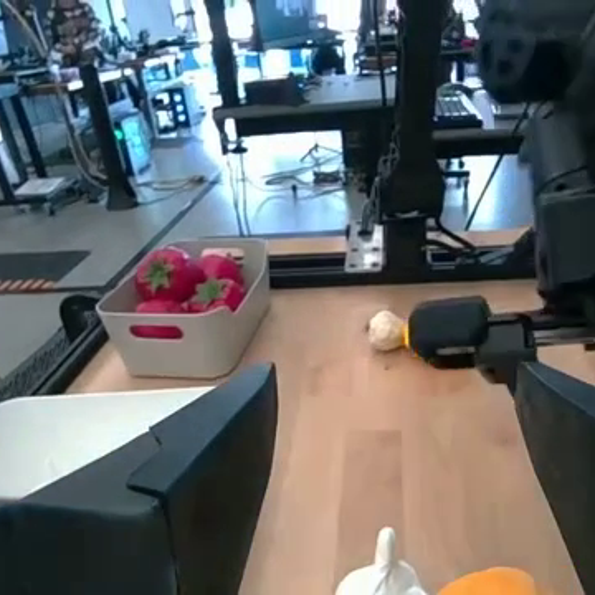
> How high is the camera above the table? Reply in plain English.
The camera is 12.8 in above the table.
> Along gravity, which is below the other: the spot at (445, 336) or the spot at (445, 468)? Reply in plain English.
Of the spot at (445, 336) and the spot at (445, 468), the spot at (445, 468) is lower.
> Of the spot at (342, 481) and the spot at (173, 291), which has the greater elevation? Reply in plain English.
Of the spot at (342, 481) and the spot at (173, 291), the spot at (173, 291) is higher.
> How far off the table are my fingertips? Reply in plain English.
The tool tip's height over the table is 10.0 in.
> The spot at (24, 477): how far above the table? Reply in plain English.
The spot at (24, 477) is 0.7 in above the table.
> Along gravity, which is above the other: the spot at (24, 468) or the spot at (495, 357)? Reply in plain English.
The one that's higher is the spot at (495, 357).
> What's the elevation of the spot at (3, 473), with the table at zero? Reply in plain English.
The spot at (3, 473) is 1.3 in above the table.
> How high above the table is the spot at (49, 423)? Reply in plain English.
The spot at (49, 423) is 2.2 in above the table.
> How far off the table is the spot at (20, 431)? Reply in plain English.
The spot at (20, 431) is 2.2 in above the table.
